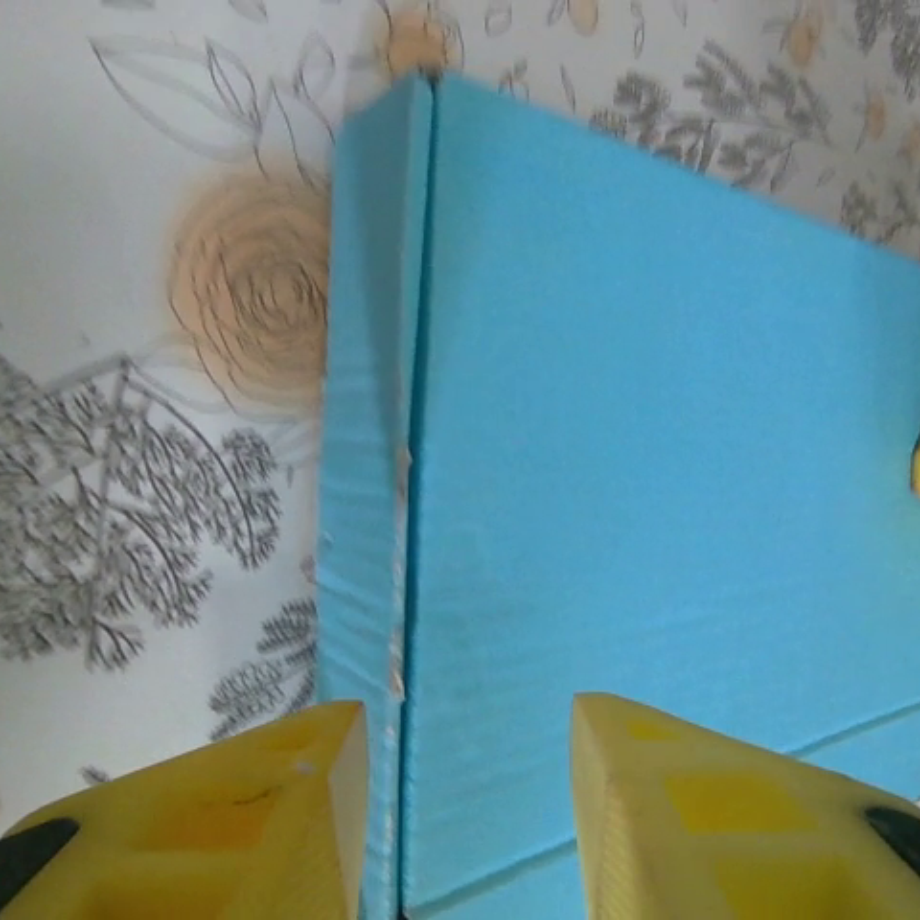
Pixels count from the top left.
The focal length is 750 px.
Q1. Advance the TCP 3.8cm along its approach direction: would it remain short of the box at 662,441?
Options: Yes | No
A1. Yes

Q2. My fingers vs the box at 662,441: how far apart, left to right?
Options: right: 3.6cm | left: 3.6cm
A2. right: 3.6cm

